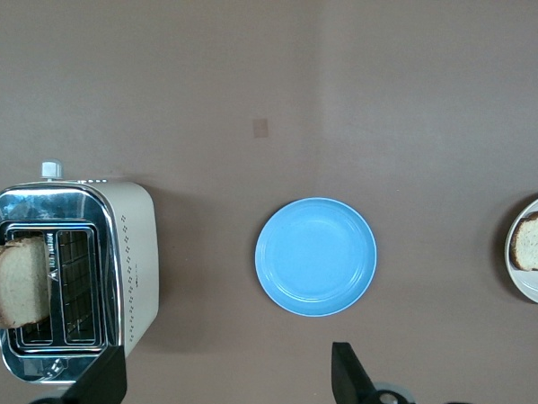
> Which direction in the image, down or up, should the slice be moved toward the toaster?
up
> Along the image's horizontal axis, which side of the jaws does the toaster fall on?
left
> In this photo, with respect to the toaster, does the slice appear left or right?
left
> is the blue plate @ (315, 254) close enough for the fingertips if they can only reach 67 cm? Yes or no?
yes
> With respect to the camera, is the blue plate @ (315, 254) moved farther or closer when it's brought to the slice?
closer
